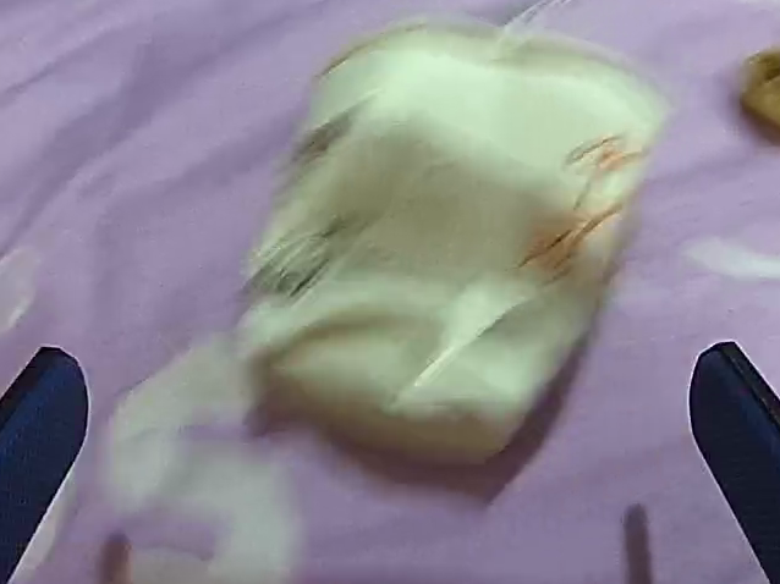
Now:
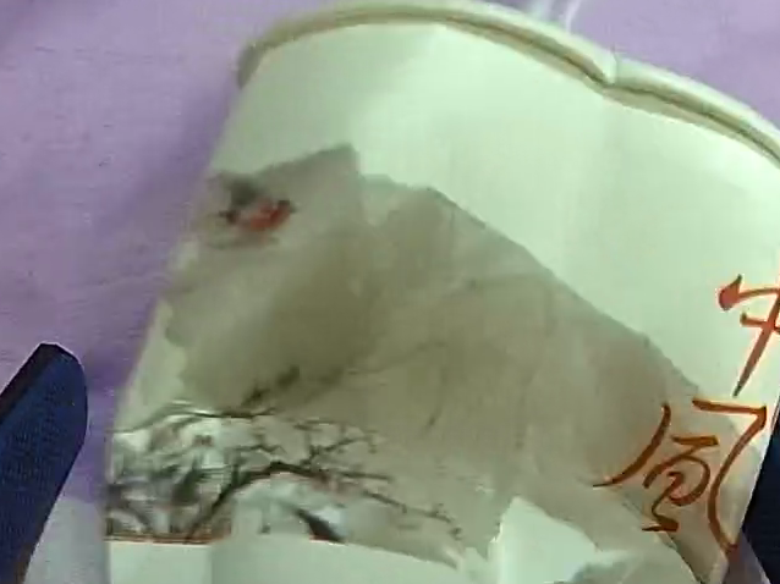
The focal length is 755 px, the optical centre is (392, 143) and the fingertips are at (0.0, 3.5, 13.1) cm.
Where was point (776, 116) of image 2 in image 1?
[695, 78]
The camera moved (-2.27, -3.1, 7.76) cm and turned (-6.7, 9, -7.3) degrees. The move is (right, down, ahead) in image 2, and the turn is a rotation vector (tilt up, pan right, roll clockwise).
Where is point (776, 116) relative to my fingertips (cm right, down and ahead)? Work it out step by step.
Match in image 1: (695, 78)
Lens distortion: noticeable, but triangulation still works here
With the camera's turn undone = (695, 78) rotated by (6.7, -9, 7.3) degrees = (579, 24)
Parallax in x = 579 - 776 = -197 px
Pixels from centre = 579 - 392 = 187 px
Depth = (focal length × move right - pixels from centre × move ahead) / parallax = (755 × (-2.27) - 187 × 7.76) / (-197) = (-1713.85 - 1451.12) / (-197) = -3164.97 / (-197) = 16.1 cm
Right of the camera ≈ 9.1 cm
Down from the camera ≈ -0.6 cm
Offset = (right, down, depth) - fingertips = (9.1, -0.6, 16.1) - (0.0, 3.5, 13.1) = (9.1, -4.1, 3.0) cm
Is that point where the fingertips would close? no
